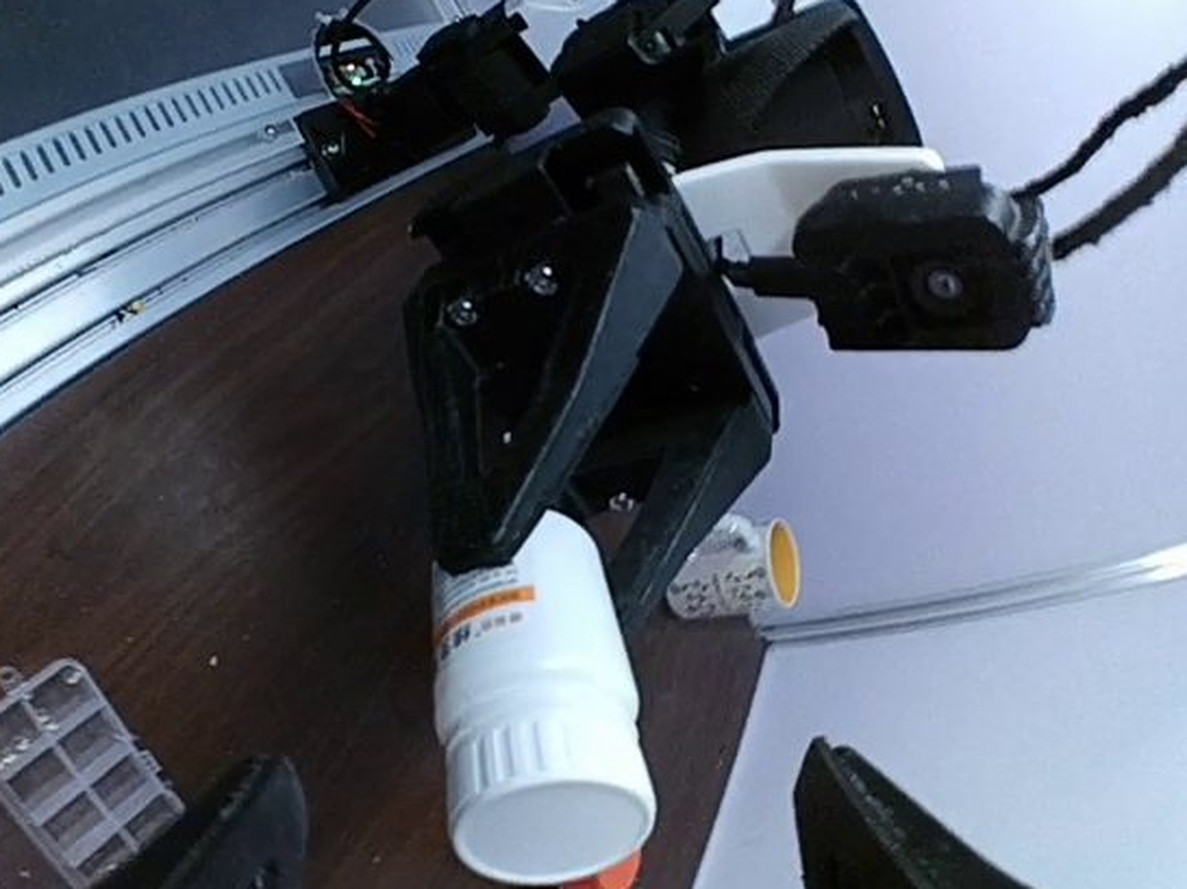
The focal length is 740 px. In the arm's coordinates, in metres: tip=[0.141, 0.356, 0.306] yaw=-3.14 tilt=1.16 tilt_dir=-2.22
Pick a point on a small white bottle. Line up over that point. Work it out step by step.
Small white bottle: at (551, 790)
Going straight down, the gripper lands at: (551, 798)
Error right in the image ~ -0.004 m
Error up in the image ~ 0.002 m
Image right, in the arm's axes = (cos(yaw), sin(yaw)) = (cos(-3.14), sin(-3.14)) = (-1.000, -0.002)
Image up, in the arm's axes = (-sin(yaw), cos(yaw)) = (0.002, -1.000)
Move = error right * image right + error up * image up = -0.004 * (-1.000, -0.002) + 0.002 * (0.002, -1.000) = (0.004, -0.002) m
Goal = tip + move = (0.141, 0.356) + (0.004, -0.002) = (0.145, 0.354) m
Distance to move = sqrt(0.004**2 + (-0.002)**2) = 0.004 m
Lined up before moving (within 0.02 m)? 0.004 < 0.02, so yes
